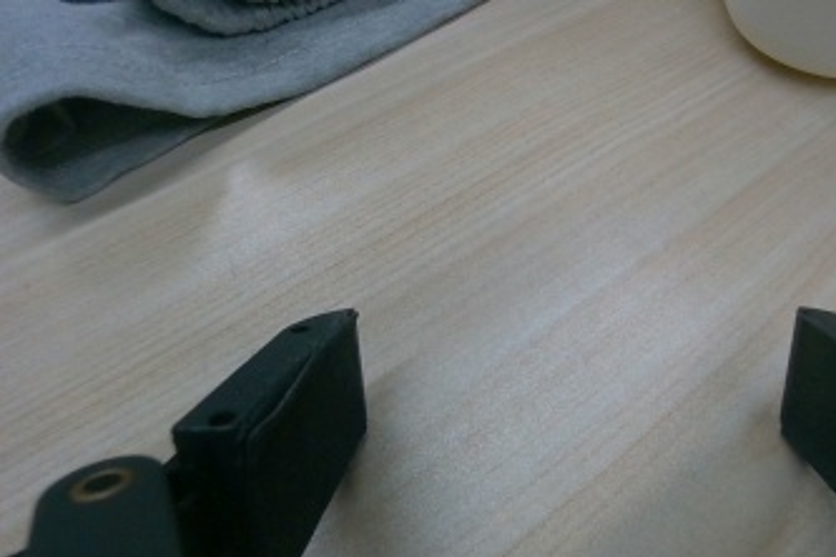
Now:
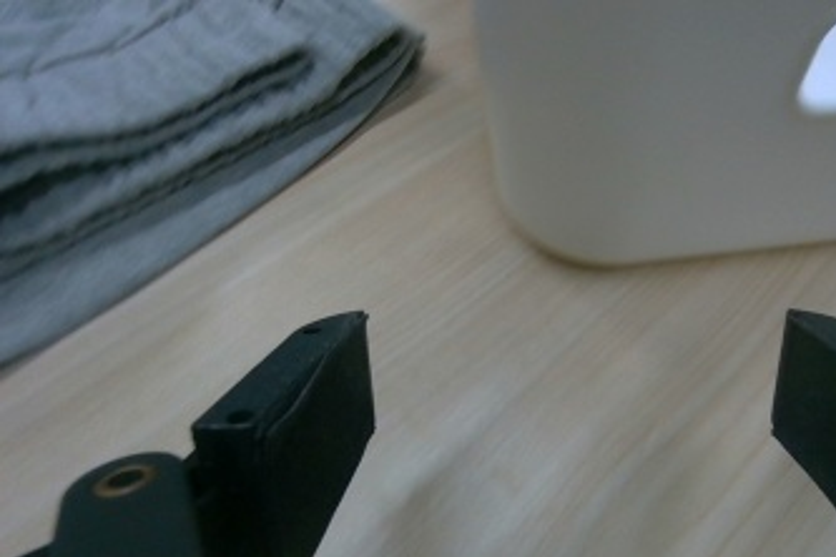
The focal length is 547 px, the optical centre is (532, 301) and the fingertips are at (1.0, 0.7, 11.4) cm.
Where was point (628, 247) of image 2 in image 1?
out of view
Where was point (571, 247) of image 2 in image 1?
[798, 56]
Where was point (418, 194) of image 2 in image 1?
[632, 9]
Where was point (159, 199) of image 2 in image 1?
out of view
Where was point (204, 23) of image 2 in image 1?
out of view
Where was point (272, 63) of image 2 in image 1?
out of view
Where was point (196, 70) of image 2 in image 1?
out of view
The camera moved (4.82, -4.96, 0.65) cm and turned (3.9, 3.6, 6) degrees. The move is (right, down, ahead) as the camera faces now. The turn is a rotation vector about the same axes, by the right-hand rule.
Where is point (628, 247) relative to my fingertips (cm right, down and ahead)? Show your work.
Same point in image 1: out of view, so can't triangulate
Depth by eye ≈ 15.2 cm
Right of the camera = (x - centre x) * depth / focal length = (628 - 532) * 15.2 / 547 = 2.7 cm
Down from the camera = (y - centre y) * depth / focal length = (247 - 301) * 15.2 / 547 = -1.5 cm
Offset = (right, down, depth) - fingertips = (2.7, -1.5, 15.2) - (1.0, 0.7, 11.4) = (1.7, -2.2, 3.8) cm
Between the fingers? no
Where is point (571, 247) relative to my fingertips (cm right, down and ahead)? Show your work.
Same point in image 1: (798, 56)
Lens distortion: small
Without the rotation = (798, 56) rotated by (-3.9, -3.6, -6) degrees = (727, 82)
Disparity in y = 82 - 247 = -165 px
Pixels from centre = 82 - 301 = -219 px
Depth = (focal length * move down - pixels from centre * move ahead) / disparity = (547 * (-4.96) - (-219) * 0.65) / (-165) = (-2713.12 - (-142.35)) / (-165) = -2570.77 / (-165) = 15.6 cm
Right of the camera = (x - centre x) * depth / focal length = (571 - 532) * 15.6 / 547 = 1.1 cm
Down from the camera = (y - centre y) * depth / focal length = (247 - 301) * 15.6 / 547 = -1.5 cm
Offset = (right, down, depth) - fingertips = (1.1, -1.5, 15.6) - (1.0, 0.7, 11.4) = (0.1, -2.2, 4.2) cm
Between the fingers? no
